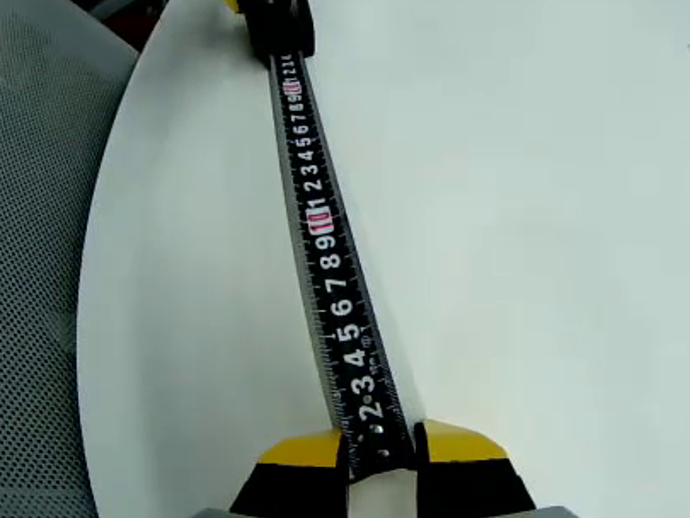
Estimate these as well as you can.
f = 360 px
Estimate the distance that separates point (x=450, y=115) and the case located at (x=271, y=11). Spell it out.
five inches
Estimate the distance that separates point (x=510, y=111) and point (x=310, y=426). Spell it out.
eight inches
Estimate the distance that separates point (x=152, y=191) and the blade located at (x=327, y=268). Spell it out.
five inches
Estimate the distance that separates point (x=174, y=368) and point (x=546, y=193). Spell it out.
eight inches
The case located at (x=271, y=11) nearer to the lens than the blade located at (x=327, y=268)? Reply YES or NO.
NO
Point (x=546, y=193) closer than point (x=510, y=111)? Reply YES or NO.
YES
Quick one: depth of point (x=368, y=229)? Spell it out.
six inches
